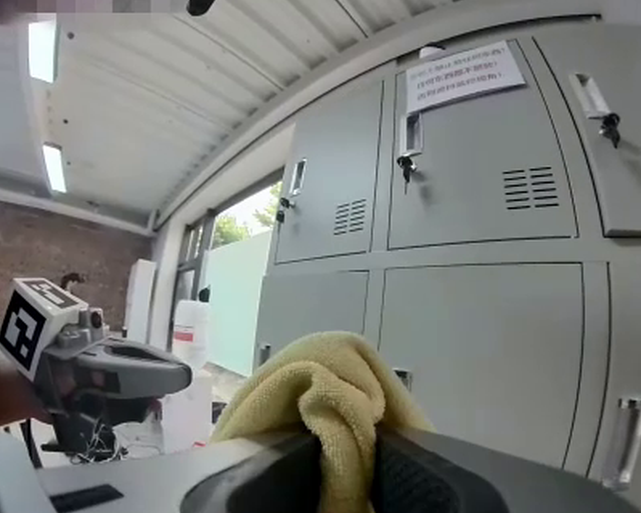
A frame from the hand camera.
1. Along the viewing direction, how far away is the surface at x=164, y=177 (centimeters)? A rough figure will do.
About 312 centimeters.
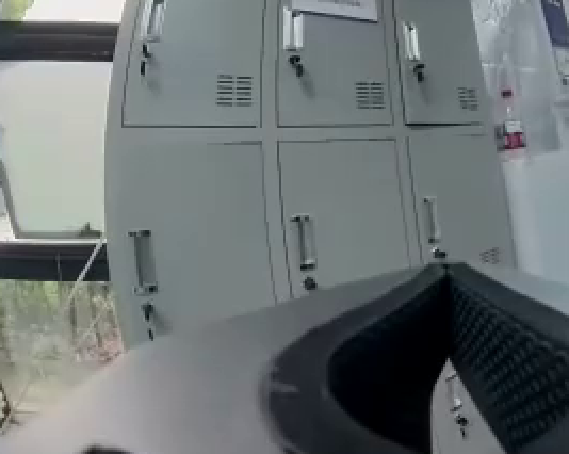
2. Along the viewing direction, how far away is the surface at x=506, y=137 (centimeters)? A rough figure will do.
About 78 centimeters.
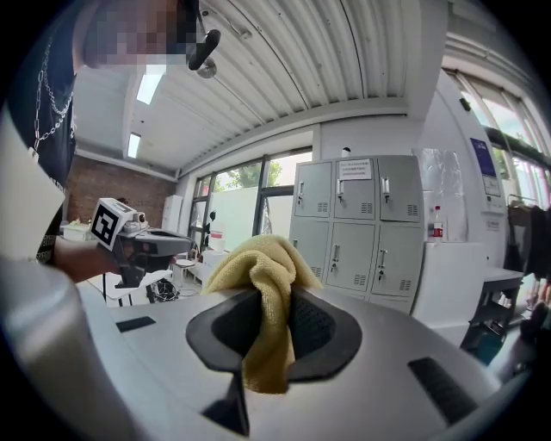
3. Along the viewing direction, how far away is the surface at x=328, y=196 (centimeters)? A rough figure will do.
About 88 centimeters.
